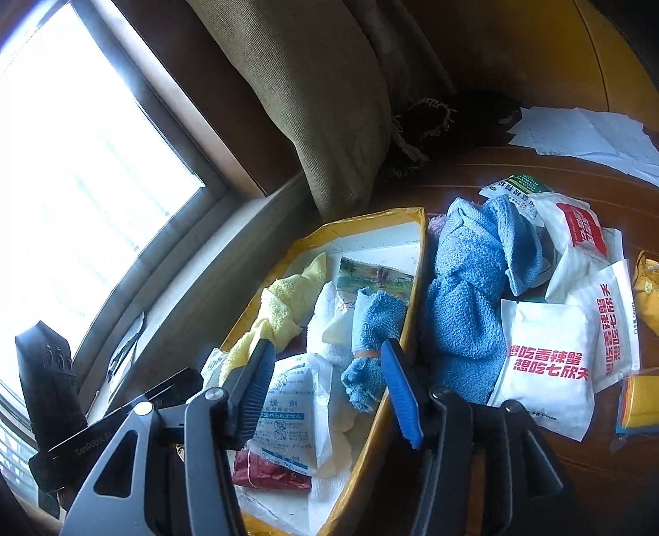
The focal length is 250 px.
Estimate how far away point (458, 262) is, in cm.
15.0
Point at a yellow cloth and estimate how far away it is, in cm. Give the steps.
Position in the image: (289, 300)
Endpoints: (258, 311), (299, 333)
Apparent span = √((299 - 258)² + (333 - 311)²) = 47 px
True span ≈ 4.3 cm
Distance from the camera = focal length · true span / apparent span = 250 · 4.3 / 47 = 22.9 cm
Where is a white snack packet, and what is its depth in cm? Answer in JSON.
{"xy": [291, 436], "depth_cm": 12.7}
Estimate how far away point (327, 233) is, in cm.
29.5
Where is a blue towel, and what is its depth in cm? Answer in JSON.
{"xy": [488, 246], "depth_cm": 14.5}
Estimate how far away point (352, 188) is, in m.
0.31
